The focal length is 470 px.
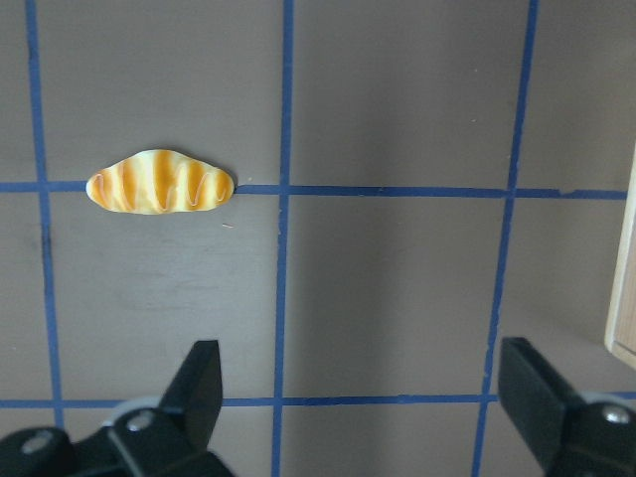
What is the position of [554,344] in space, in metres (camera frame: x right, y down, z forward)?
(0.258, 0.122, 0.526)

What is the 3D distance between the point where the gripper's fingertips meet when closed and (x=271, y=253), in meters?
0.332

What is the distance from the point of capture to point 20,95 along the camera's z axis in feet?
1.433

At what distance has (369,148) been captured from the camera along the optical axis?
0.468m

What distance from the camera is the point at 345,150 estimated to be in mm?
467

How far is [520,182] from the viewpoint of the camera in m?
0.485

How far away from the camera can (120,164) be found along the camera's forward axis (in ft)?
1.425

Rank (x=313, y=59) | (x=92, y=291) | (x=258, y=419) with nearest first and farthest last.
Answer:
(x=313, y=59), (x=92, y=291), (x=258, y=419)

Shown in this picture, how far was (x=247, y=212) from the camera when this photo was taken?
47.3cm

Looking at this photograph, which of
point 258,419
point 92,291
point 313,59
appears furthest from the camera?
point 258,419

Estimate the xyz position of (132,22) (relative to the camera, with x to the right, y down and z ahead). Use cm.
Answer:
(-18.0, -20.0, 43.0)

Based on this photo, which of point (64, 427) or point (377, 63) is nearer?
point (377, 63)

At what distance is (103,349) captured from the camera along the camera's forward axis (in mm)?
492

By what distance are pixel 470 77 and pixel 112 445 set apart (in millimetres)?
458

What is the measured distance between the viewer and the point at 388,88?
45.7 centimetres

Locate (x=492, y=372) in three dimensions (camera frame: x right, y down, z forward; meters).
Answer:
(0.189, 0.153, 0.527)

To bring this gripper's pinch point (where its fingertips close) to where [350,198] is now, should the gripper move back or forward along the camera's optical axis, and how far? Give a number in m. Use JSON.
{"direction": "forward", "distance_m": 0.318}

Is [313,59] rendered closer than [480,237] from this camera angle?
Yes

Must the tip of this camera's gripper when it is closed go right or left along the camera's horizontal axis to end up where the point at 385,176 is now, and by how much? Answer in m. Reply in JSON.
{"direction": "right", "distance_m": 0.049}

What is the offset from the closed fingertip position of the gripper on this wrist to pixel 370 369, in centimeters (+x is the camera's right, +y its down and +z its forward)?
(3.7, 10.8, 35.8)

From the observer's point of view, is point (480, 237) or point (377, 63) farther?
point (480, 237)

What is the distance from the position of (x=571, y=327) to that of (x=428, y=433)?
20.3 cm

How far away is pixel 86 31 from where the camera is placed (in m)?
0.429

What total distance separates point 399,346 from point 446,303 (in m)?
0.070

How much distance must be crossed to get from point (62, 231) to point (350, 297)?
11.84 inches

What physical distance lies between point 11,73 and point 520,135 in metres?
0.497

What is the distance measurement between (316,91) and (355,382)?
31.3cm
